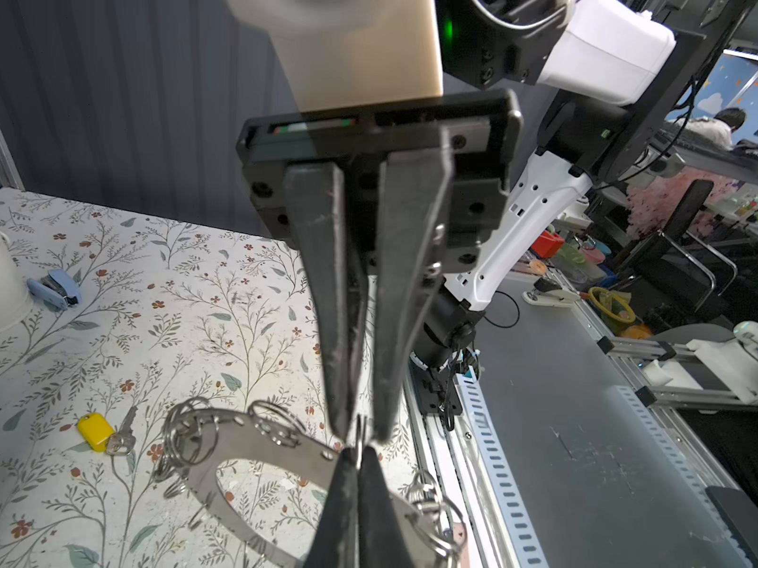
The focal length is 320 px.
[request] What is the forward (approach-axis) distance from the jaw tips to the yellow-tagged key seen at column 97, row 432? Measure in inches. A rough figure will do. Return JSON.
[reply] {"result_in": 7}
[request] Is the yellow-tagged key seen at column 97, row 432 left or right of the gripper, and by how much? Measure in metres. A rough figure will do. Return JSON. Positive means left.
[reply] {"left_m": 0.28}
